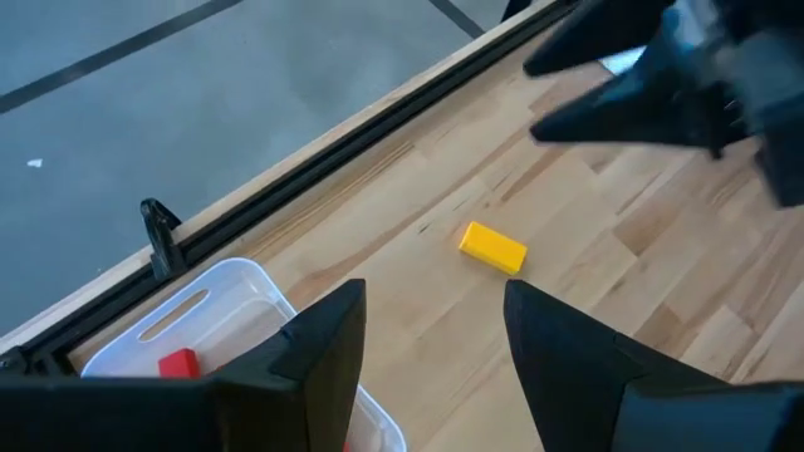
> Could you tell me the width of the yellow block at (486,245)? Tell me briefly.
For the yellow block at (486,245), the width is 3.3 centimeters.
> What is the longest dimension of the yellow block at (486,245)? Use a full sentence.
The length of the yellow block at (486,245) is about 6.1 centimeters.
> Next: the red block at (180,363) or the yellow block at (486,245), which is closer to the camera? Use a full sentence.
Comparing the red block at (180,363) and the yellow block at (486,245), the smaller distance from the camera belongs to the red block.
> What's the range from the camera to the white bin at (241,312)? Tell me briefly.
The depth of the white bin at (241,312) is 36.9 centimeters.
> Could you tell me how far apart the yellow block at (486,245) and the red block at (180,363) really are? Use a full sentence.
Between the yellow block at (486,245) and the red block at (180,363), the distance is 28.8 centimeters.
